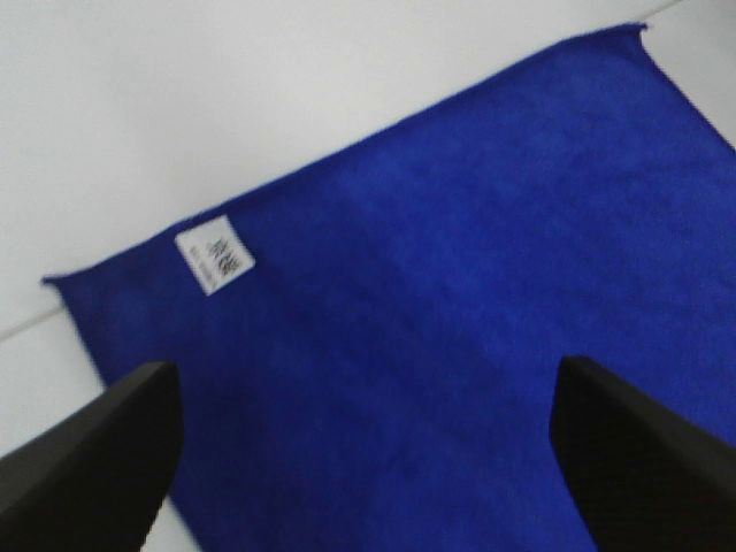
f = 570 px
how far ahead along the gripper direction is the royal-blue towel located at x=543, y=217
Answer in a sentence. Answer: Looking down the gripper's axis, the fingertips are behind the royal-blue towel located at x=543, y=217 by 17.4 cm.
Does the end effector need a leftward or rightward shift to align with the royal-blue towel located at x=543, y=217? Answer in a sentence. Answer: To line up with the royal-blue towel located at x=543, y=217, the gripper must shift right.
